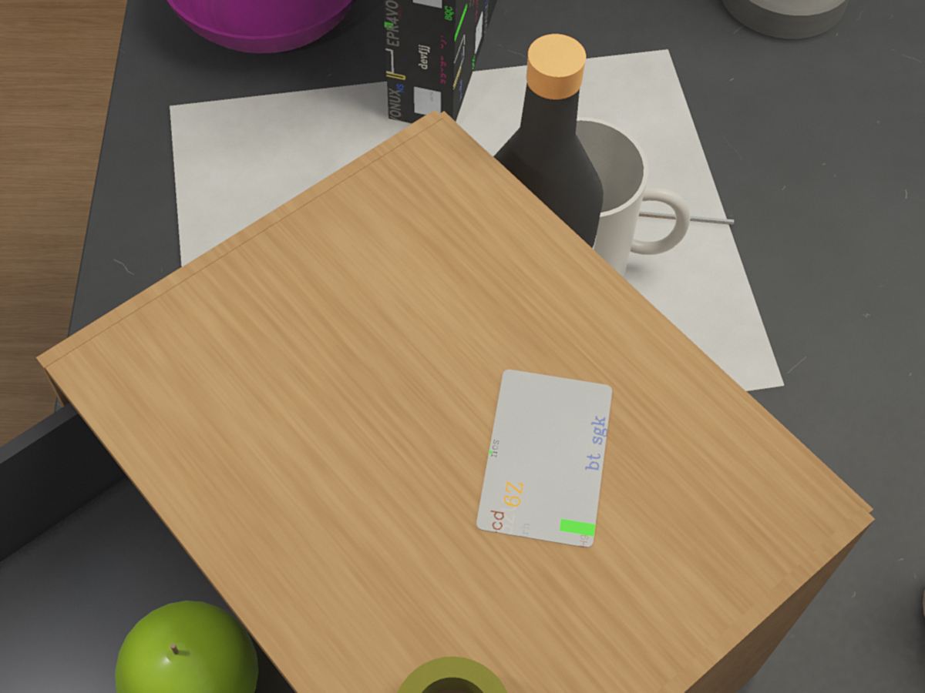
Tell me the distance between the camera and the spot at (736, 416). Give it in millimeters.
615 mm
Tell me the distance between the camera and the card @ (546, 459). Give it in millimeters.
600 mm
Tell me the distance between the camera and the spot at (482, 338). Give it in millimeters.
634 mm
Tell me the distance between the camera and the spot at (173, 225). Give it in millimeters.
971 mm
